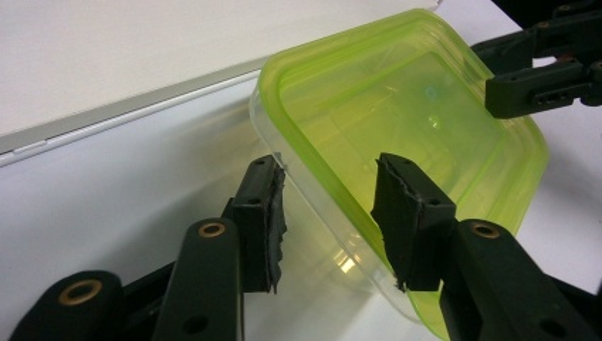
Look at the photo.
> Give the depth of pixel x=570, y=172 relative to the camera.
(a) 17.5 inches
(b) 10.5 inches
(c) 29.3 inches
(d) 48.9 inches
(b)
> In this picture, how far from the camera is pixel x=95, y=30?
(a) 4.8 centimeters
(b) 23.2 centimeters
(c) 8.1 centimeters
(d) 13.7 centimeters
(d)
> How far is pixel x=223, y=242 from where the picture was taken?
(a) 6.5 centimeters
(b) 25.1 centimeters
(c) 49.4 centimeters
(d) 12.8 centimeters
(a)
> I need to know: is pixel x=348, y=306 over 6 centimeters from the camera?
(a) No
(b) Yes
(b)
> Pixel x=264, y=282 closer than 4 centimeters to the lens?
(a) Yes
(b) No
(b)
